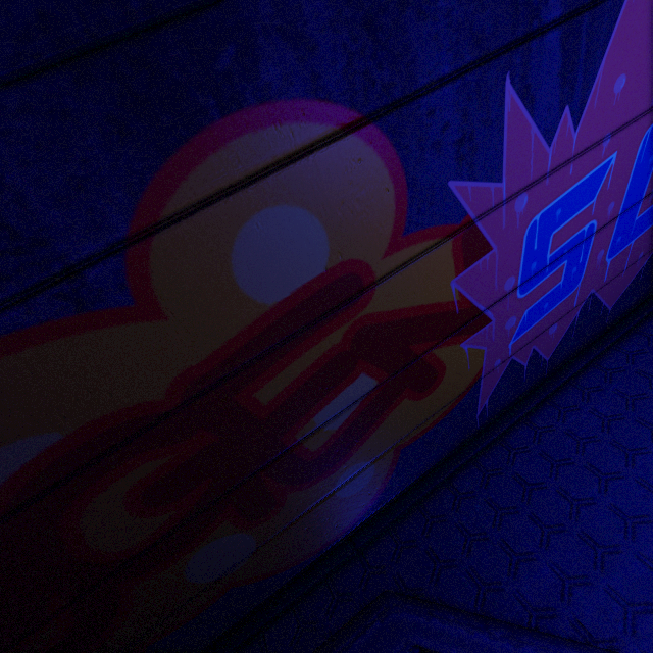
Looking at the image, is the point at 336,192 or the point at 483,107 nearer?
the point at 336,192

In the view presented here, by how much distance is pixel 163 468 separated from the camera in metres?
1.98

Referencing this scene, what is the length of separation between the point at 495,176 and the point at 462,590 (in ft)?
11.5

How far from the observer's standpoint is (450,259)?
232cm

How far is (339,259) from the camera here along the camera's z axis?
189cm

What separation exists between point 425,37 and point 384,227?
0.88 m

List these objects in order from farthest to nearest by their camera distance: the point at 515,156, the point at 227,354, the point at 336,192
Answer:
1. the point at 515,156
2. the point at 227,354
3. the point at 336,192

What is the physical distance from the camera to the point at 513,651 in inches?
100

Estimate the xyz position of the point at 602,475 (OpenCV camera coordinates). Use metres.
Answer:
(2.77, 1.50, 3.27)

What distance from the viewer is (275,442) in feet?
7.67

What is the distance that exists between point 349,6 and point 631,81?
7.77ft

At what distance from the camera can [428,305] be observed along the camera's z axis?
2434 mm

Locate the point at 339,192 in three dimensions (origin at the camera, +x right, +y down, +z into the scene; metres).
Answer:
(0.07, -0.70, 1.71)

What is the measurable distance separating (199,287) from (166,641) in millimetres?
3265

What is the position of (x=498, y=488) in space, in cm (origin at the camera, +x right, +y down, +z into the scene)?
(184, 173, 349)

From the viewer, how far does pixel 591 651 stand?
2.47 m

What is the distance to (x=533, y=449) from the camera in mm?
3652

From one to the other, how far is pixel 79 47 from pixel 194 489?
7.45ft

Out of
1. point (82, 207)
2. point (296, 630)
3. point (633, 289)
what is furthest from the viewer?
point (633, 289)

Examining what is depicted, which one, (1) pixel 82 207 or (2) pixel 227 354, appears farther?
(2) pixel 227 354

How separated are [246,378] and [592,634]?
11.0 ft

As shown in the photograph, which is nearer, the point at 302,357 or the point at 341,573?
the point at 302,357

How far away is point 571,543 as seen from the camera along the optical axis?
298cm
